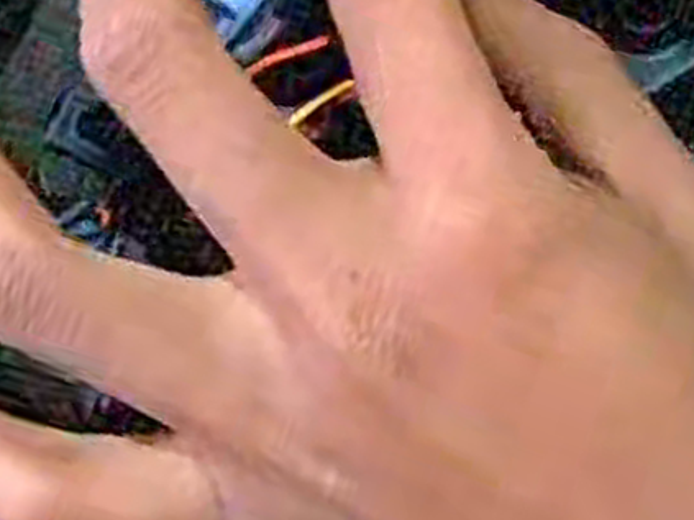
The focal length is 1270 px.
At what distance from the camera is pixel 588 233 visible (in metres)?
0.18

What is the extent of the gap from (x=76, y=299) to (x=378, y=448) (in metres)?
0.05

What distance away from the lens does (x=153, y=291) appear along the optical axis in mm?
188

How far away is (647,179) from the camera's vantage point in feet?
0.67

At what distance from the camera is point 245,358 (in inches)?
7.39

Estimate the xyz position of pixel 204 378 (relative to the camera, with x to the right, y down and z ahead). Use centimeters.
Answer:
(-2.0, 1.7, 18.7)

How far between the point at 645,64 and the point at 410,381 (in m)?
0.17

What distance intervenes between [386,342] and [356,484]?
0.02 meters

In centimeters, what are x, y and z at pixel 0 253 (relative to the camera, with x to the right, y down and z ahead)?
(-4.8, -0.1, 18.3)

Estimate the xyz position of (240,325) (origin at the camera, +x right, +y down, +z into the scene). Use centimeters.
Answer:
(-1.5, 0.9, 18.9)

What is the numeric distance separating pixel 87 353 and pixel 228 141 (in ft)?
0.12

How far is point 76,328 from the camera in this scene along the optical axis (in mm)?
184

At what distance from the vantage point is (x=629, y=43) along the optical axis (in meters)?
0.32

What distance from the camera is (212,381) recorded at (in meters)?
0.19

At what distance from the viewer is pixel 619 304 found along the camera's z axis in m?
0.18

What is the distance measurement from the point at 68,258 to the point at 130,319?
0.01m

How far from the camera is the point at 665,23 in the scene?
12.49 inches

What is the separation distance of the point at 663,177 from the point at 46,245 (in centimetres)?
9.8
